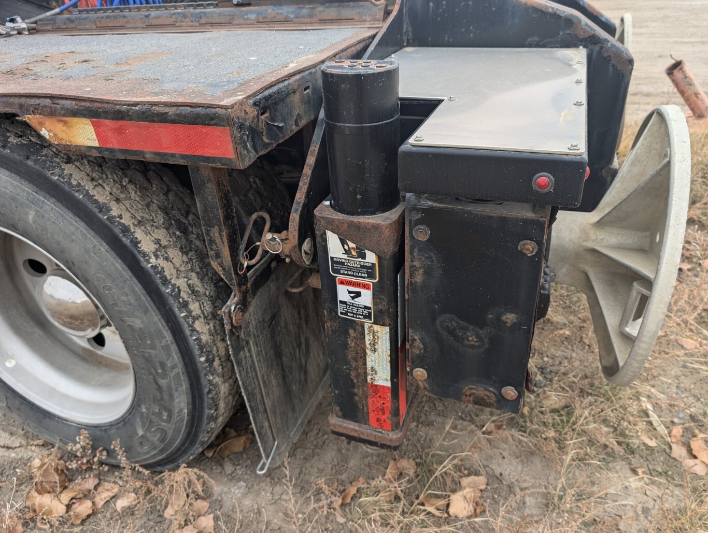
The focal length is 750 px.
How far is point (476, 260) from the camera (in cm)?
138.4
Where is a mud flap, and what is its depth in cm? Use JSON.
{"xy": [280, 362], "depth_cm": 182.8}
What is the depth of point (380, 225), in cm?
143.3
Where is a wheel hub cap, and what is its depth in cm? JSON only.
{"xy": [70, 307], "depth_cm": 181.4}
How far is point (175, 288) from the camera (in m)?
1.57
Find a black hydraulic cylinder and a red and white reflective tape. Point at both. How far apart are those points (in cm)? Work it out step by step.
Black hydraulic cylinder: pixel (363, 252), depth: about 147.6 cm
Red and white reflective tape: pixel (135, 136), depth: about 133.9 cm
Gap across the image: about 45.4 cm
Depth gap = 147.6 - 133.9 = 13.7 cm
Distance = sqrt(gap across the image^2 + depth gap^2) = sqrt(45.4^2 + 13.7^2) = 47.4 cm
